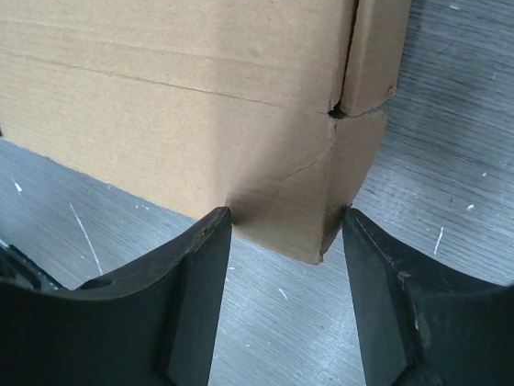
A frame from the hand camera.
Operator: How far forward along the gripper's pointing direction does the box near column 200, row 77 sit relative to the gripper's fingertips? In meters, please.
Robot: 0.031 m
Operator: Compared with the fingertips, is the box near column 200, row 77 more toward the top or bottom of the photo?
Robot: top
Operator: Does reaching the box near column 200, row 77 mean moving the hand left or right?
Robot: left
